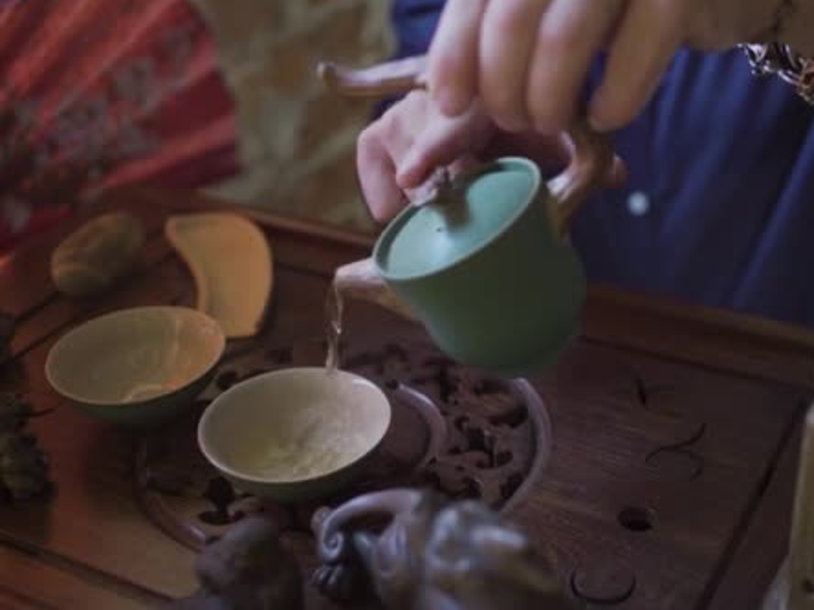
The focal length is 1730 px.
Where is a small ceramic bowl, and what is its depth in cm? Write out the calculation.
Location: (294, 431)
Opposite edges: (200, 446), (389, 416)
Size in pixels = √((389 − 200)² + (446 − 416)²) = 191 px
Real size ≈ 7.3 cm
Depth = focal length × real size ÷ size in pixels = 1730 × 7.3 ÷ 191 = 66.1 cm
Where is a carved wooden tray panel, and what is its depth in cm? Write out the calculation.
Location: (417, 442)
Opposite edges: (138, 475), (545, 413)
Size in pixels = √((545 − 138)² + (475 − 413)²) = 412 px
Real size ≈ 15.8 cm
Depth = focal length × real size ÷ size in pixels = 1730 × 15.8 ÷ 412 = 66.3 cm
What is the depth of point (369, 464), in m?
0.644
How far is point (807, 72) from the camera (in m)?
0.630
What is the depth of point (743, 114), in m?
0.828
